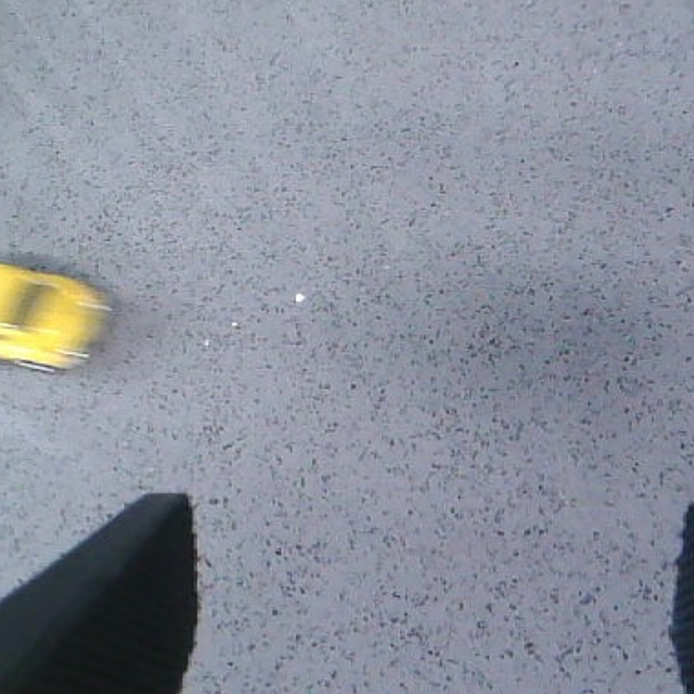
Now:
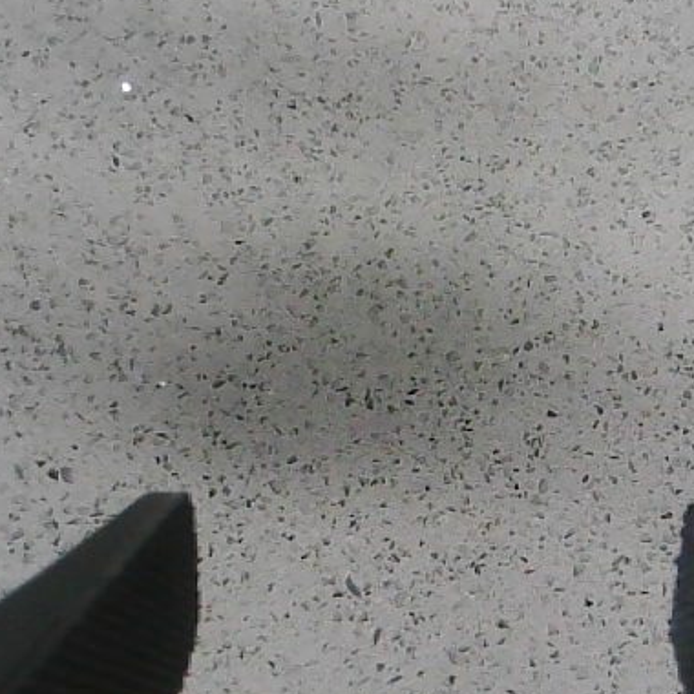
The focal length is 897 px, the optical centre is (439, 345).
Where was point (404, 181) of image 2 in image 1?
[349, 617]
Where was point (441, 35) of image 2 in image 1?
[386, 495]
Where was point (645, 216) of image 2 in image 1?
[527, 649]
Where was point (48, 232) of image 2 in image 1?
hidden
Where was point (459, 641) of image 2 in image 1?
out of view
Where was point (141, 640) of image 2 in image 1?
on the gripper
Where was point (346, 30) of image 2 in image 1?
[320, 493]
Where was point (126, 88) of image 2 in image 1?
hidden
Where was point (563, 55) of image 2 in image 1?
[474, 510]
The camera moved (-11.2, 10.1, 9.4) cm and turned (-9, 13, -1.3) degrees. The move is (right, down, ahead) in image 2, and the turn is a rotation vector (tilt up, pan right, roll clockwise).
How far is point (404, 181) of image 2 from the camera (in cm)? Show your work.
In image 1: (349, 617)
Lens distortion: small
Corrected for the turn = (349, 617) rotated by (9, -13, 1.3) degrees = (137, 474)
Disparity in y = 474 - 181 = 293 px
Pixels from centre = 474 - 345 = 129 px
Depth = (focal length * move down - pixels from centre * move ahead) / disparity = (897 * 10.1 - 129 * 9.4) / 293 = (9059.7 - 1212.6) / 293 = 7847.1 / 293 = 26.8 cm
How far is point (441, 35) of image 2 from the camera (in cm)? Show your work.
In image 1: (386, 495)
Lens distortion: small
Corrected for the turn = (386, 495) rotated by (9, -13, 1.3) degrees = (175, 352)
Disparity in y = 352 - 35 = 317 px
Pixels from centre = 352 - 345 = 7 px
Depth = (focal length * move down - pixels from centre * move ahead) / disparity = (897 * 10.1 - 7 * 9.4) / 317 = (9059.7 - 65.8) / 317 = 8993.9 / 317 = 28.4 cm
